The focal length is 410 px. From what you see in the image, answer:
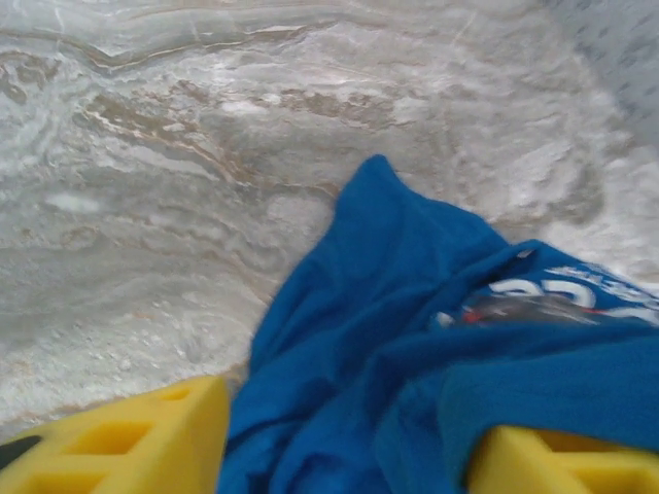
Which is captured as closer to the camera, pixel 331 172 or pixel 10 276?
pixel 10 276

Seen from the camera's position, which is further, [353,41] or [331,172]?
[353,41]

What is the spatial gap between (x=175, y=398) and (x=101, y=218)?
0.248 metres

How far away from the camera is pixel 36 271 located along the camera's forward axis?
25.6cm

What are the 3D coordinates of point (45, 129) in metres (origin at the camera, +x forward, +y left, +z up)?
(0.293, 0.212, 0.087)

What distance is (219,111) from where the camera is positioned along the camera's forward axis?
1.139 ft

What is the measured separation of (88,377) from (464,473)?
239 mm

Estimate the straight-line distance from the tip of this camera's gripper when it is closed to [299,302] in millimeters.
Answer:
200

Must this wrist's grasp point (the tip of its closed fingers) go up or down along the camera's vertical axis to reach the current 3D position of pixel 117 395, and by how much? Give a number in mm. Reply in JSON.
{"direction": "down", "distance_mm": 56}

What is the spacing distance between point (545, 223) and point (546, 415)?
403 millimetres

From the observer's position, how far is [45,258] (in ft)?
0.854

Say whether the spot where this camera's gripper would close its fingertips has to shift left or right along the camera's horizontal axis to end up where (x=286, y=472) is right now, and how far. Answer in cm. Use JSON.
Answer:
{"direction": "left", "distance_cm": 2.8}

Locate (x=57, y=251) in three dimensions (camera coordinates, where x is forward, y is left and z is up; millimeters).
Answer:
(264, 183, -3)

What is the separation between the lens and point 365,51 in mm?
436

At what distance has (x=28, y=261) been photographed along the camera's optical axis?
25.6 centimetres

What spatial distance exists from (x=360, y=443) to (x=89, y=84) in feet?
1.082

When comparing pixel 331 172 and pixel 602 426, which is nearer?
pixel 602 426

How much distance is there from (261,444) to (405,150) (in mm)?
290

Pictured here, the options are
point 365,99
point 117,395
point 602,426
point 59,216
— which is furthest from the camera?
point 365,99

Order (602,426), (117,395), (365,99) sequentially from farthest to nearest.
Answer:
1. (365,99)
2. (117,395)
3. (602,426)

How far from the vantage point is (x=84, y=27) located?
0.336 metres

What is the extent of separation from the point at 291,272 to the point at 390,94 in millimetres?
236

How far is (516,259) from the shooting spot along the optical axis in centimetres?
27.4

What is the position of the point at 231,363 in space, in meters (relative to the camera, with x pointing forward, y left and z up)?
(0.273, 0.070, -0.079)

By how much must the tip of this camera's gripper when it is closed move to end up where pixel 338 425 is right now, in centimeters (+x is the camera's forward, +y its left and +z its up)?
(12.5, -0.1, -6.1)

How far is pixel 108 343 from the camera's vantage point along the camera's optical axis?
0.254 m

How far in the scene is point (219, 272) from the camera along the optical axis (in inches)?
11.58
